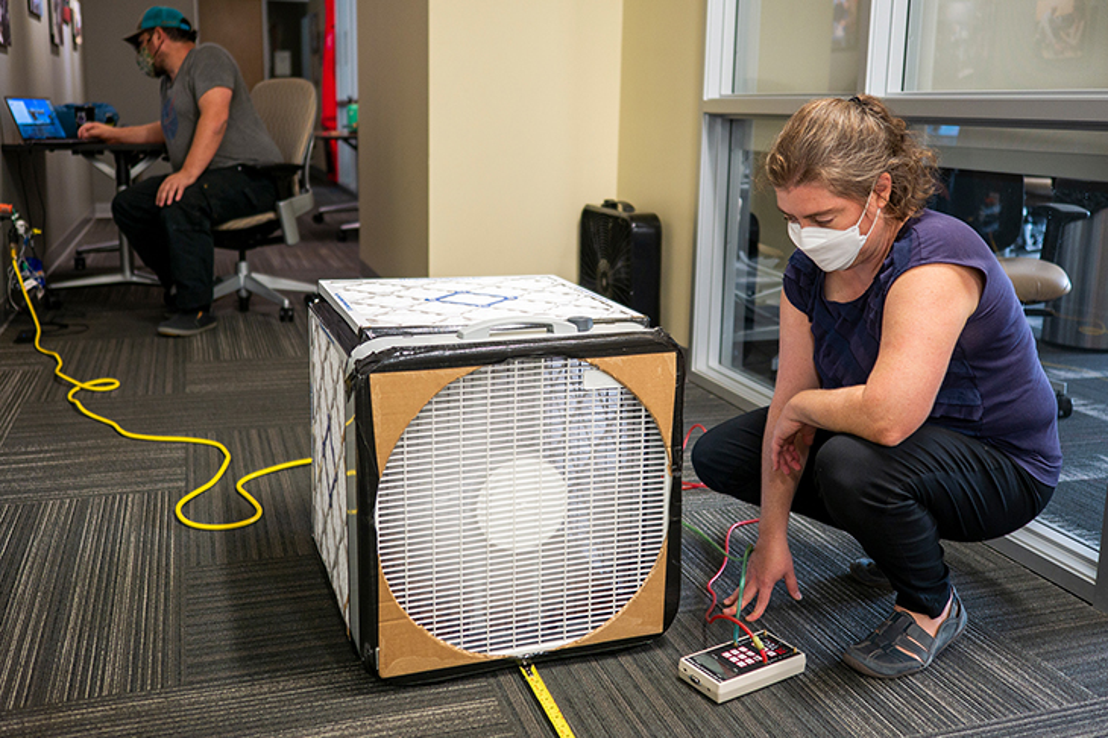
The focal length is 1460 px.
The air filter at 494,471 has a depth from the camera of 8 ft.
